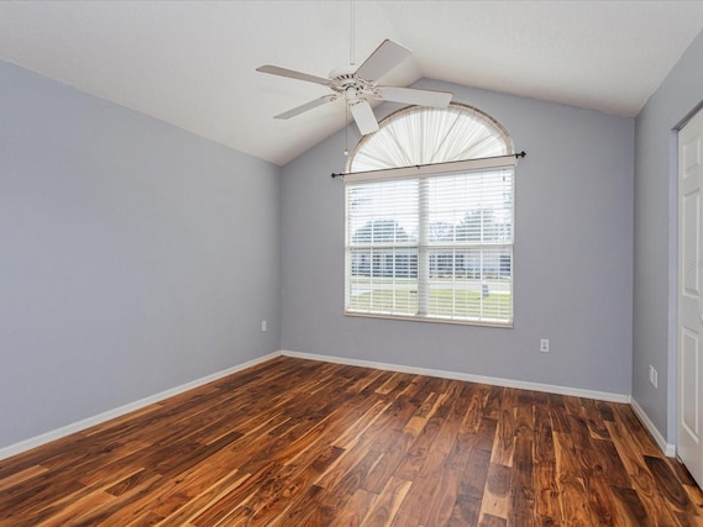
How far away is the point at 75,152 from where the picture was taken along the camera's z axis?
106 inches

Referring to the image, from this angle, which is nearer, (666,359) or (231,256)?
(666,359)

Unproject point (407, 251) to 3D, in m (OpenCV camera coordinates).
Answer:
(0.64, -0.14, 4.34)

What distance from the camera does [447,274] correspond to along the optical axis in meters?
4.13

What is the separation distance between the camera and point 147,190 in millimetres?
3219

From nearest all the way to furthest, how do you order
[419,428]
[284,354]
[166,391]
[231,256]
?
[419,428]
[166,391]
[231,256]
[284,354]

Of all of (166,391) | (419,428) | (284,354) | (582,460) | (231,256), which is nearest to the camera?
(582,460)

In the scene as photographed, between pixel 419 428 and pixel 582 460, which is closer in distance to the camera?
pixel 582 460

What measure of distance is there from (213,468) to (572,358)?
10.6 feet

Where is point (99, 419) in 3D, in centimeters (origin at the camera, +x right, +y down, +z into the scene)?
(-194, 119, 282)

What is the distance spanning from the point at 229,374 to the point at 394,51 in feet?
11.7

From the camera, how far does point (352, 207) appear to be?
462cm

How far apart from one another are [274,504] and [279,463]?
1.32ft

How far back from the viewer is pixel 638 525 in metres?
1.79

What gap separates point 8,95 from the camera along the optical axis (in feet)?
7.60

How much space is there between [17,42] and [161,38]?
806 mm

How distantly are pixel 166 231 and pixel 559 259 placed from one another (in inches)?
145

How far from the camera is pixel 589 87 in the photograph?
3.03 m

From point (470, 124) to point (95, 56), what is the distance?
3.33 meters

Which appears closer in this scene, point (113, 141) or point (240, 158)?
point (113, 141)

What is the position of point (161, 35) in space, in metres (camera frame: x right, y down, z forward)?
(-1.27, -1.52, 2.45)

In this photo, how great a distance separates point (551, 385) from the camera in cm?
364

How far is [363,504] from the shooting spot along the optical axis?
1.91m
